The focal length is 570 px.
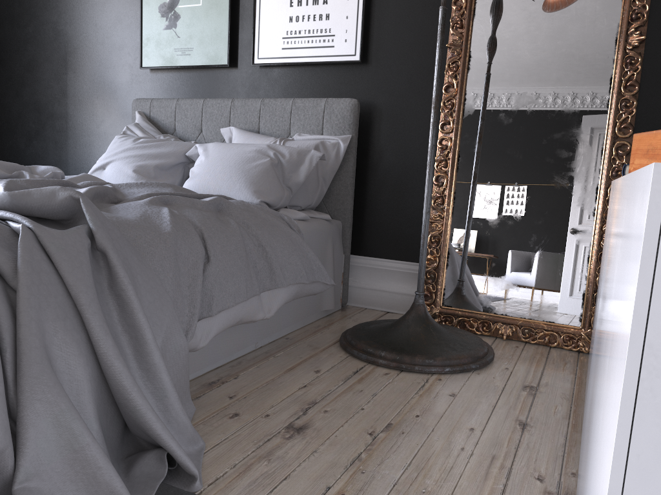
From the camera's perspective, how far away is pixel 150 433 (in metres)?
1.50

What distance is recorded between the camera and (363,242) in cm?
366

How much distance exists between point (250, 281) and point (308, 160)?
1.11 metres

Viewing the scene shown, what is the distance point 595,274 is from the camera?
2934mm

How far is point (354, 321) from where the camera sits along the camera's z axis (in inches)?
131

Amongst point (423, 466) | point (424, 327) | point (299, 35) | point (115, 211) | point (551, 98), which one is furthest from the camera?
point (299, 35)

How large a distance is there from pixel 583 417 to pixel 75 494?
1.64 metres

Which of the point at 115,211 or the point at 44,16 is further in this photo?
the point at 44,16

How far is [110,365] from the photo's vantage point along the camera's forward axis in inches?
58.4

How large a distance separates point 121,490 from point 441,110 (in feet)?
8.51

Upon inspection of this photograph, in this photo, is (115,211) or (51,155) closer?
(115,211)

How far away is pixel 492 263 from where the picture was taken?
315cm

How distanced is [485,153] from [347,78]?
1.02 m

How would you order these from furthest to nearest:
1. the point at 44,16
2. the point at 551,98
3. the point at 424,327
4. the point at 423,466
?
1. the point at 44,16
2. the point at 551,98
3. the point at 424,327
4. the point at 423,466

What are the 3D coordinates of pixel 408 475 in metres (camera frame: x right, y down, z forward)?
(0.23, 0.63, 1.67)

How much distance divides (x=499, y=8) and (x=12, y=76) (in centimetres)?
403

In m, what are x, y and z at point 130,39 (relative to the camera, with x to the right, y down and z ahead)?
(-1.49, -1.64, 4.28)

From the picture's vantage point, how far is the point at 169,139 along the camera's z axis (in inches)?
151

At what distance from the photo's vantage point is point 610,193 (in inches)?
91.1

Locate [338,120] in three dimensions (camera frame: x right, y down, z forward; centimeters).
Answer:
(5, -84, 346)

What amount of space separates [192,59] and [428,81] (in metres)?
1.71

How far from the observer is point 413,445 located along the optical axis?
1.85 metres

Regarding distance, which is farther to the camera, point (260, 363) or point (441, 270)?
point (441, 270)
